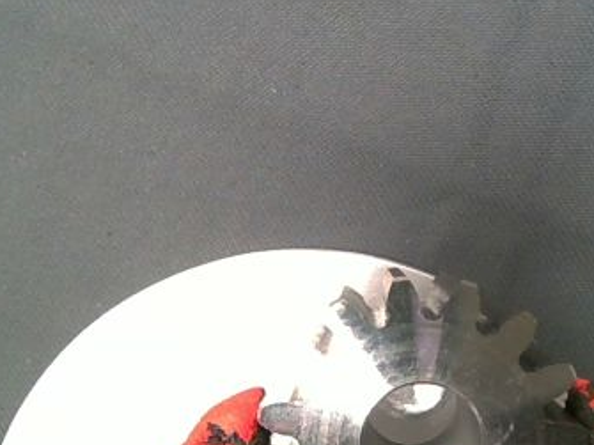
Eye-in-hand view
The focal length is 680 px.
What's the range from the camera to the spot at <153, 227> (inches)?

5.8 in from the camera.

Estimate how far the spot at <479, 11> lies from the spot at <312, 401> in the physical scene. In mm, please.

About 96 mm apart.

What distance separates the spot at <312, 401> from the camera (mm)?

83 mm or so.

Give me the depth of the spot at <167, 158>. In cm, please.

That's 14.6 cm.

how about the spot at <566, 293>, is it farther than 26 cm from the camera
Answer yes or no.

no

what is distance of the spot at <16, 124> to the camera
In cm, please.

14.8 cm or so.

